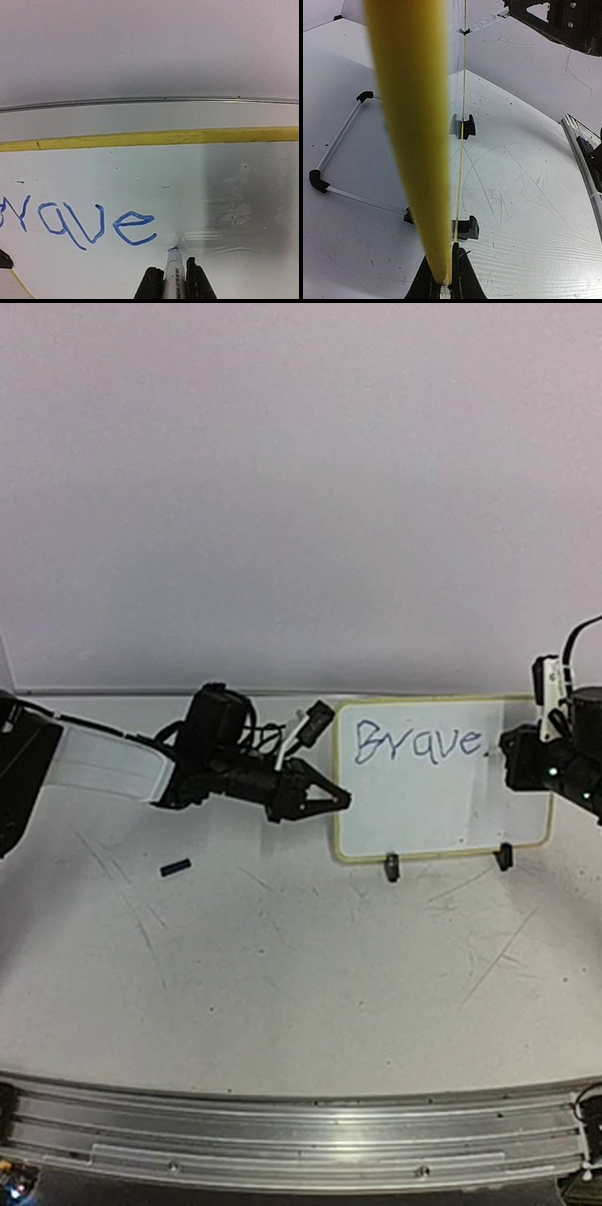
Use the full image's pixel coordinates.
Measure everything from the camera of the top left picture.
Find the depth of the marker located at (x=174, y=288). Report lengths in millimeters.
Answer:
74 millimeters, roughly.
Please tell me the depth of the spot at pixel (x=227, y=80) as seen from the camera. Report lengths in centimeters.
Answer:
Looks like 44.8 centimeters.
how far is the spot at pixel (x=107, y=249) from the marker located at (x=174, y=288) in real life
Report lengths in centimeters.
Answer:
About 9.6 centimeters apart.
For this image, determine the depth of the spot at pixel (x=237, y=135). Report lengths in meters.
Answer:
0.106 meters or so.
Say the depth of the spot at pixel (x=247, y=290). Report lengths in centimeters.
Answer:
14.9 centimeters or so.
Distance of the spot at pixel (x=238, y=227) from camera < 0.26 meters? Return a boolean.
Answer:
True
